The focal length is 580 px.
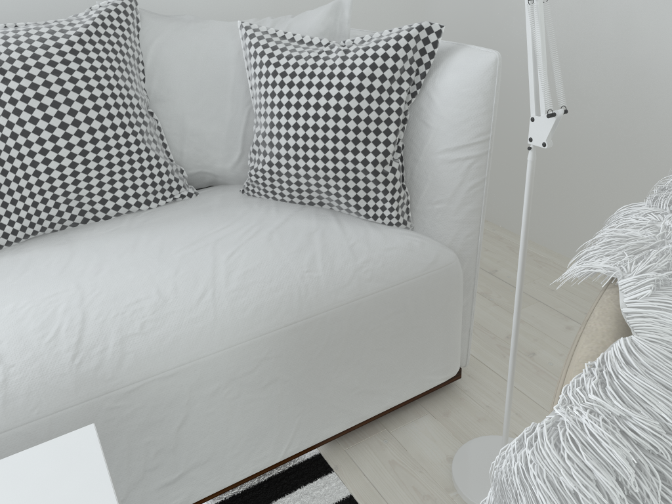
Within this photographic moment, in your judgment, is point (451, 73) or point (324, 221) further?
point (324, 221)

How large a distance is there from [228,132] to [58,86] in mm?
375

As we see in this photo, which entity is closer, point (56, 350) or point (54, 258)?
point (56, 350)

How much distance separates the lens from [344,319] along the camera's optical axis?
1102mm

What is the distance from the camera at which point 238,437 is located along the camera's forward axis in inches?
42.3

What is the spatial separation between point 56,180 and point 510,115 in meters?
1.44

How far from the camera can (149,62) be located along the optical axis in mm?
1358

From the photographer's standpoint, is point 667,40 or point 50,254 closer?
point 50,254

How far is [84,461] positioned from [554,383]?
3.69 feet

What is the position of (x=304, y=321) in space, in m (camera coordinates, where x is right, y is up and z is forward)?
(-0.06, -0.13, 1.06)

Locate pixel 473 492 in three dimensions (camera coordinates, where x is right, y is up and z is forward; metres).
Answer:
(0.26, -0.46, 1.11)

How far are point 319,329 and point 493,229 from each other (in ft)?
4.12

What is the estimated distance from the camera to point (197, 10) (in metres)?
1.79

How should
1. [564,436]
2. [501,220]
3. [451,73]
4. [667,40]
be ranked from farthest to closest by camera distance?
[501,220] → [667,40] → [451,73] → [564,436]

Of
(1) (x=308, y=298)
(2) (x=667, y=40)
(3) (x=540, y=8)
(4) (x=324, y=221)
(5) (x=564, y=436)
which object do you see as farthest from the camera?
(2) (x=667, y=40)

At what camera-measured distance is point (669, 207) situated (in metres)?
0.60

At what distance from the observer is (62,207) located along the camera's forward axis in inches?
47.6

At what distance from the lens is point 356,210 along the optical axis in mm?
1260

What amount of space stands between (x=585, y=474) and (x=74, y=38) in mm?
1262

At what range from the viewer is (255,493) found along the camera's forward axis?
1162 mm

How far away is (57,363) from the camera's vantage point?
90cm

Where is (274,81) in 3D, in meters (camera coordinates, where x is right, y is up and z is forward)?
(-0.13, 0.36, 1.21)

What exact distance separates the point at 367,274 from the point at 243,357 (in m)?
0.29
